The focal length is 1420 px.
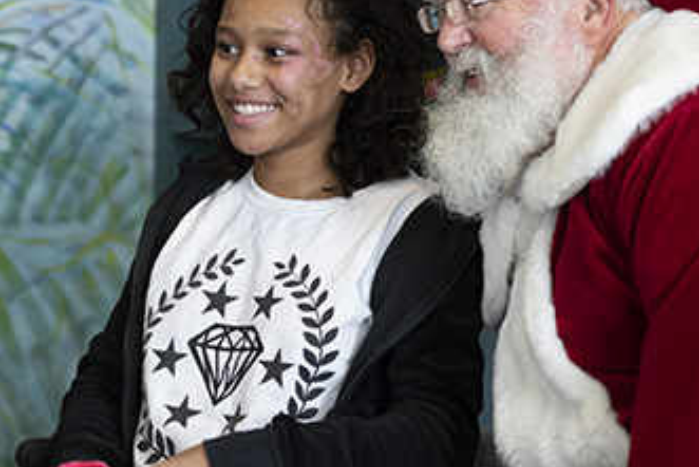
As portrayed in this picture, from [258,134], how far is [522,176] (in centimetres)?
47

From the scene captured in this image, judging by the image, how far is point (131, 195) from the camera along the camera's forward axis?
3.42 m

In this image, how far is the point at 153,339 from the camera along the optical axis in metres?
2.01

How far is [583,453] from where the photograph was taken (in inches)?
60.7

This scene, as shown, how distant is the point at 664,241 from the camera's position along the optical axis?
1.41 m

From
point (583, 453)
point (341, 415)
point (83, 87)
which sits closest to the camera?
point (583, 453)

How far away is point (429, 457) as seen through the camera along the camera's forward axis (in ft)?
5.87

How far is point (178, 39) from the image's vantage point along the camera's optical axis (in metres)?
3.39

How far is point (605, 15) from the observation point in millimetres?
1670

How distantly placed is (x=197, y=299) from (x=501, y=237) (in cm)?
49

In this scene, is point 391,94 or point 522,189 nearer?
point 522,189

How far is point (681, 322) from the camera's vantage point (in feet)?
4.52

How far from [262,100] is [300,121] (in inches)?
2.5

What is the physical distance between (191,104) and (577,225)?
0.89 m

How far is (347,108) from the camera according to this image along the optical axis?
2.11 metres

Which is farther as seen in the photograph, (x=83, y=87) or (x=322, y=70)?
(x=83, y=87)

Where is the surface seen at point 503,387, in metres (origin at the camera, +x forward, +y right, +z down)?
(1.66, 0.18, 0.18)

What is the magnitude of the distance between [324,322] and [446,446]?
0.79 feet

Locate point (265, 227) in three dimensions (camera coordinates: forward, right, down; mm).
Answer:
(2047, -120, -9)

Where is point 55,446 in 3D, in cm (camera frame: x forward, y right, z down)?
(203, -41, 30)

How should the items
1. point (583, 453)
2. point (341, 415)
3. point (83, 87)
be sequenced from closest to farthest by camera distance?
point (583, 453), point (341, 415), point (83, 87)

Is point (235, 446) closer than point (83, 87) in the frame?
Yes
